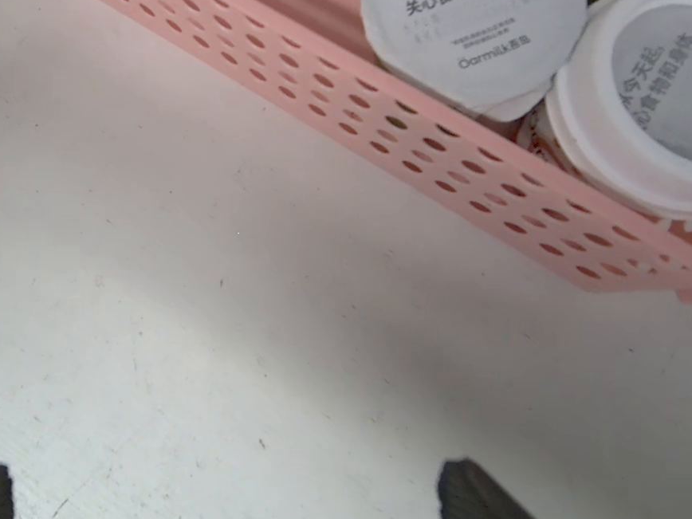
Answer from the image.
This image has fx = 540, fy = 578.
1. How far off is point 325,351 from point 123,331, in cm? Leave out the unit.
8.7
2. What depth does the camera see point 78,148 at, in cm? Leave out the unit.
22.7
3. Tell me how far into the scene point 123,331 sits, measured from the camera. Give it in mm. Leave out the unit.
221
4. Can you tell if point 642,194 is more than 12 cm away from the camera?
yep
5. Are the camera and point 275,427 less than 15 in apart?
yep
